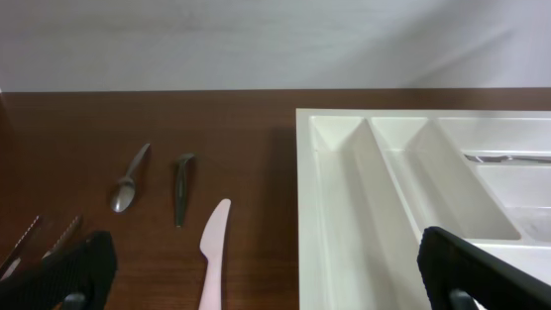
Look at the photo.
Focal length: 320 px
When pixel columns are numbered from the right, which object has the smaller column index, the shiny metal spoon located at (124, 196) or the white knife located at (212, 242)?
the white knife
Reading the photo right to left like a line of Arabic text, do you come to the shiny metal spoon located at (124, 196) after or before the photo's centre?
after
